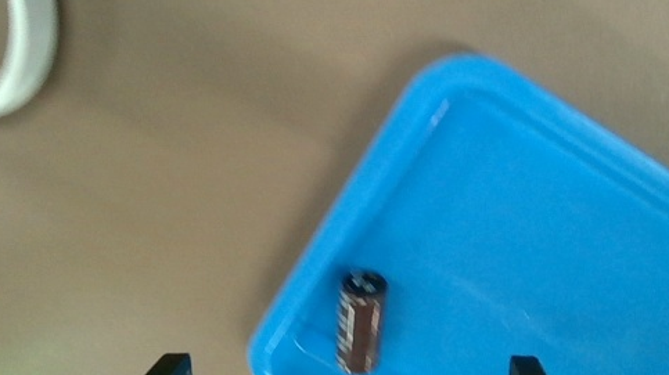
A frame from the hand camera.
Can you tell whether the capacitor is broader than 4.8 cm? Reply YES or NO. NO
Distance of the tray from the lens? 31.5 cm.
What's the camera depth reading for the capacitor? 33.0 cm from the camera.
